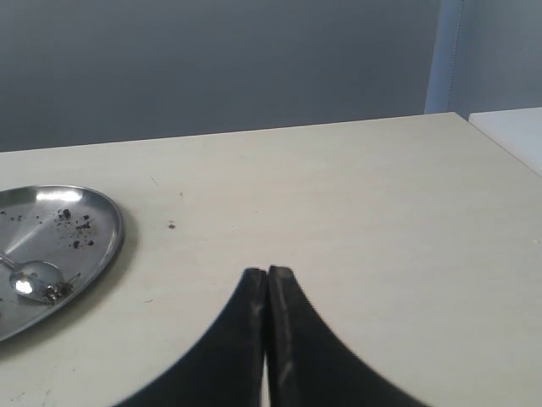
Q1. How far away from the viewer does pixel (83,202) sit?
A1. about 19.8 inches

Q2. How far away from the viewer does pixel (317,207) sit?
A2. about 18.9 inches

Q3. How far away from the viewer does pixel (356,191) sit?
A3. about 19.8 inches

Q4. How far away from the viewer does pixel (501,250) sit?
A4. about 15.8 inches

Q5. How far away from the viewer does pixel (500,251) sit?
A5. about 15.8 inches

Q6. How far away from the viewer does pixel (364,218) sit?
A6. about 18.0 inches

